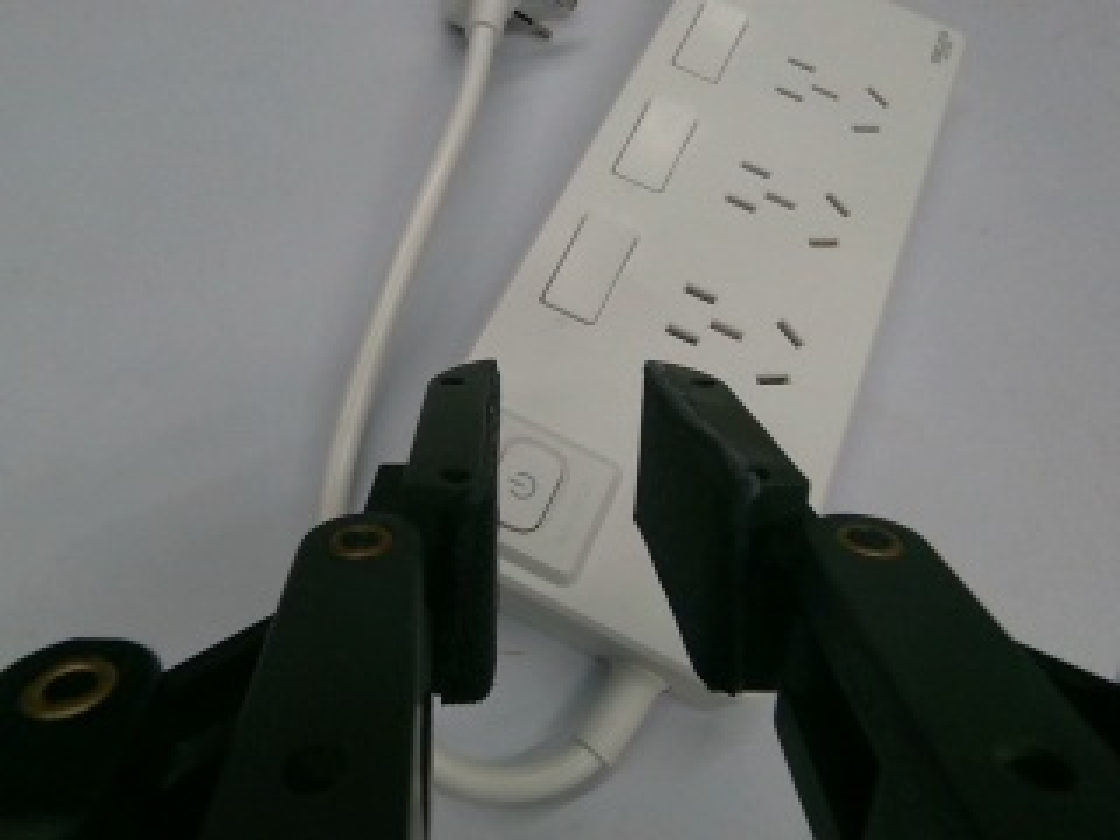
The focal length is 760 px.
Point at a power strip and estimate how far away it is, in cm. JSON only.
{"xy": [712, 260], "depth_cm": 18.8}
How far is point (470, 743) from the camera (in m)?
0.16
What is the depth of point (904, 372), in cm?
21.0
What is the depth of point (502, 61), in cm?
24.0
